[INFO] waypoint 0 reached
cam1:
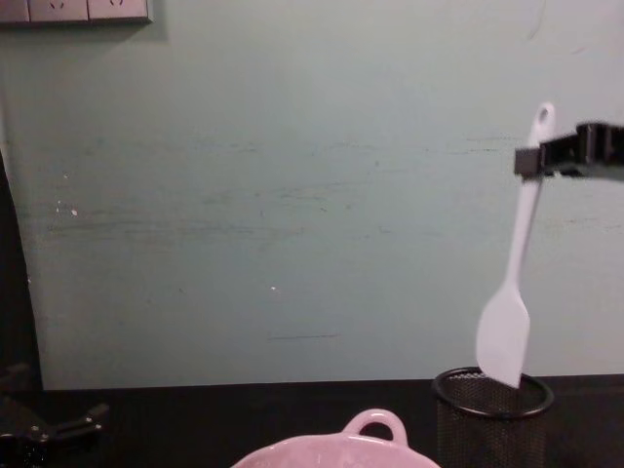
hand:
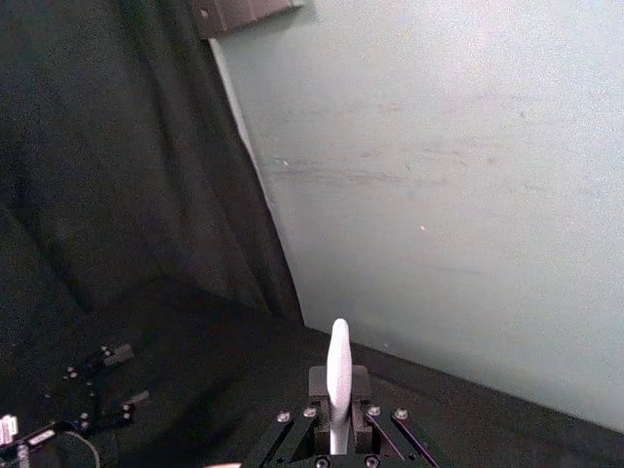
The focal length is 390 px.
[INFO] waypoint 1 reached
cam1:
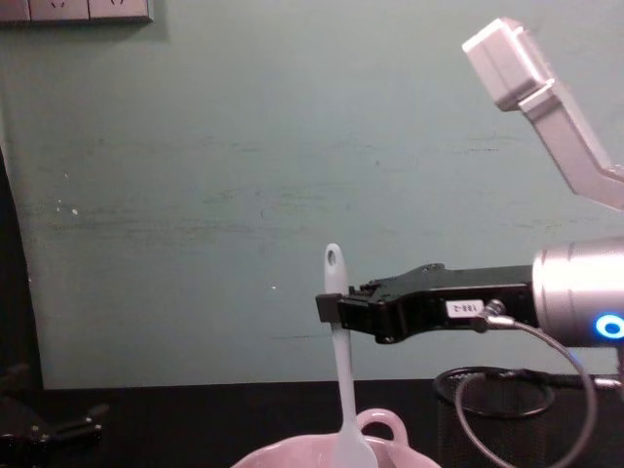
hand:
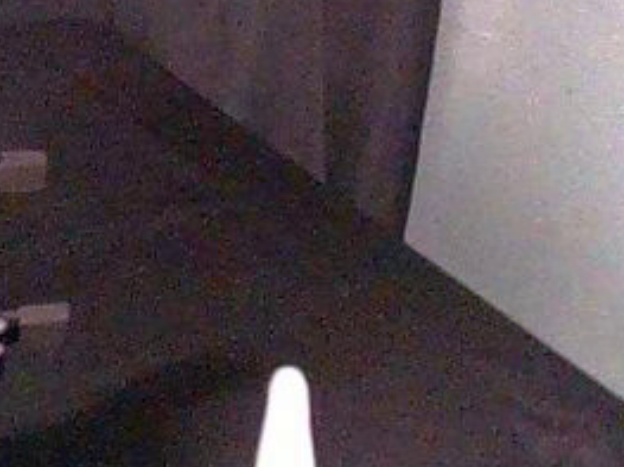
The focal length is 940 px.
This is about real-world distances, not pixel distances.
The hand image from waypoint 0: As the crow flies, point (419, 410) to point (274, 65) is 69.1 centimetres.
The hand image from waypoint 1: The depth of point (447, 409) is 47.5 centimetres.
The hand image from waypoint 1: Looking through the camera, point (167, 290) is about 53.0 centimetres away.
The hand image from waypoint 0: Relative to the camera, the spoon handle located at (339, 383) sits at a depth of 14.2 centimetres.
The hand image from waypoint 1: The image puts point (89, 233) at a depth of 56.9 centimetres.
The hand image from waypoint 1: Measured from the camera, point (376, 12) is 87.8 centimetres away.
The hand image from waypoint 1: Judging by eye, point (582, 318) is 89.8 centimetres from the camera.
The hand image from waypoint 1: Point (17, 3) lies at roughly 81.6 centimetres from the camera.
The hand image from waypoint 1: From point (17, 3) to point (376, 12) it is 33.2 centimetres.
